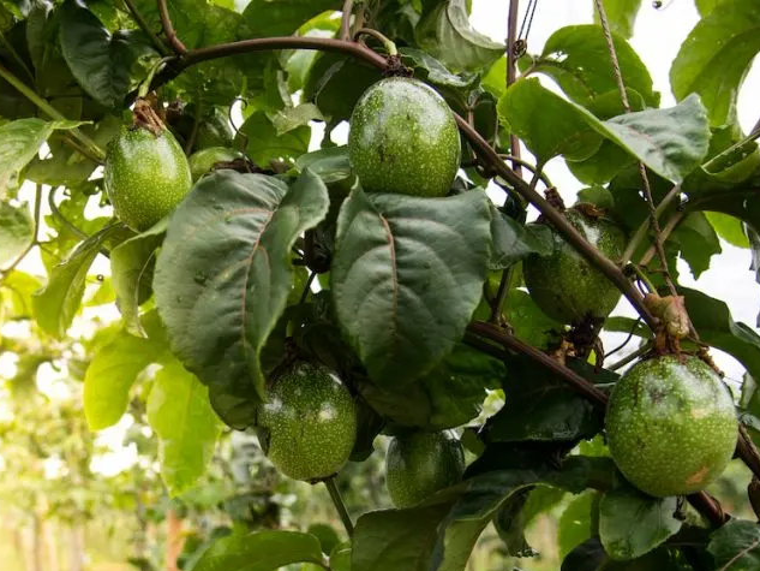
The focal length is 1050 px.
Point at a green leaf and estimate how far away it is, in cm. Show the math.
Location: (233, 273)
Opposite edges: (205, 381), (257, 174)
Size in the image = sqrt((257 - 205)^2 + (381 - 174)^2) = 213 px
Actual size ≈ 9.1 cm
Depth = focal length * actual size / size in the image = 1050 * 9.1 / 213 = 44.9 cm
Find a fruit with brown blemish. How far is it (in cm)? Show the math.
Location: (671, 424)
Opposite edges: (668, 356), (674, 495)
Size in the image = sqrt((674 - 668)^2 + (495 - 356)^2) = 139 px
Actual size ≈ 6.3 cm
Depth = focal length * actual size / size in the image = 1050 * 6.3 / 139 = 47.6 cm
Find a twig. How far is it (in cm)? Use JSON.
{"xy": [27, 93], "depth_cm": 65.7}
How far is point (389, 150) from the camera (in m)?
0.486
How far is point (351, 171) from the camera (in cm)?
50.4
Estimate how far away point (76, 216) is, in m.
0.809
